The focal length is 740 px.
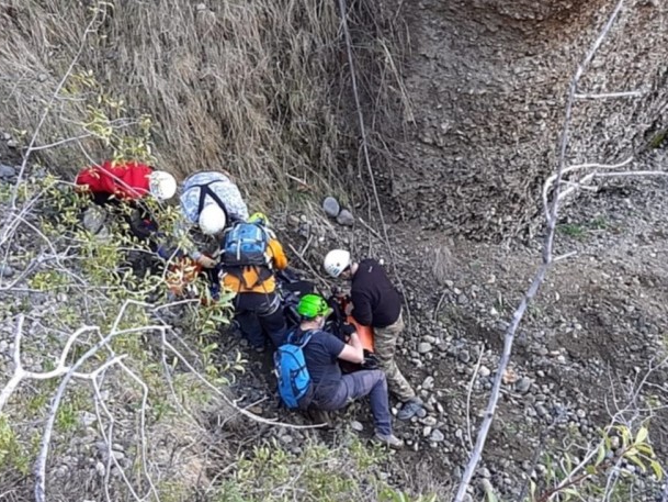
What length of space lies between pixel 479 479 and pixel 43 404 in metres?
2.70

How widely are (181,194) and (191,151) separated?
1.25 feet

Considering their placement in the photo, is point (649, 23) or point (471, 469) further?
point (649, 23)

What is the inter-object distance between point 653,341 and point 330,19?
3.09 m

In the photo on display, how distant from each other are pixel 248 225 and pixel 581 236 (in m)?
2.72

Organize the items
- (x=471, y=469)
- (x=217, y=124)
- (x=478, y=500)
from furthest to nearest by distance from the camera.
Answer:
(x=217, y=124), (x=478, y=500), (x=471, y=469)

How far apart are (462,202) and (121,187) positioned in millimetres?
2470

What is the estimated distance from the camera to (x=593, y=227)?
5.75 m

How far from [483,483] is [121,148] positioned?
112 inches

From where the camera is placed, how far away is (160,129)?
4.85 metres

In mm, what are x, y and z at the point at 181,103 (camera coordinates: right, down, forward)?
(-1010, -973, 4876)

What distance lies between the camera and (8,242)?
3.25m

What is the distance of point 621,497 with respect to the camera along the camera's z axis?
4.04 meters

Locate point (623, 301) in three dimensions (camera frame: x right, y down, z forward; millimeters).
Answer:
(2018, 352, 5204)

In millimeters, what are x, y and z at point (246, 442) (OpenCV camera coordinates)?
(-487, 1059, 4095)

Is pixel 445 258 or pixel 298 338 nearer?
pixel 298 338

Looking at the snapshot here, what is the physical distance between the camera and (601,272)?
17.6ft

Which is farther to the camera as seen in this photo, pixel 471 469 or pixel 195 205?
pixel 195 205

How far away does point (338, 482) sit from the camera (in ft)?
10.1

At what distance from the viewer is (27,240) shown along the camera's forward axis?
4164 mm

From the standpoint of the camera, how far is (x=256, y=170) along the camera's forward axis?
17.0 ft

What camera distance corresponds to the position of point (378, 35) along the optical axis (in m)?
5.02

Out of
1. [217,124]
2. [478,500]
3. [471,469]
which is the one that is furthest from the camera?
[217,124]
